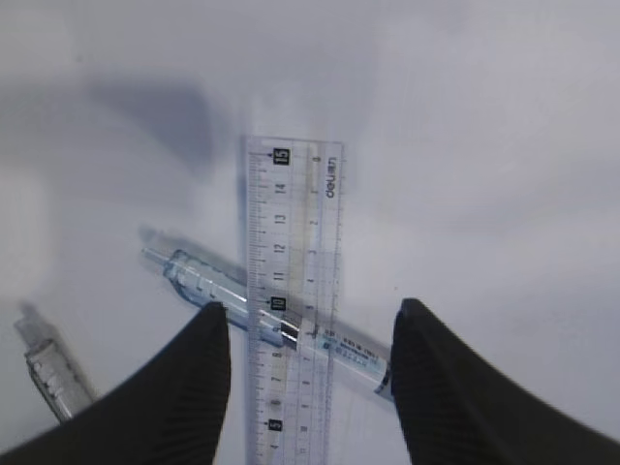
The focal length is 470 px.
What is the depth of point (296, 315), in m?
0.161
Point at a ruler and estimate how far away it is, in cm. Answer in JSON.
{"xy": [294, 174], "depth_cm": 14.4}
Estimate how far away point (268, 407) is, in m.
0.175
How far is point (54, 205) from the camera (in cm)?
16.8
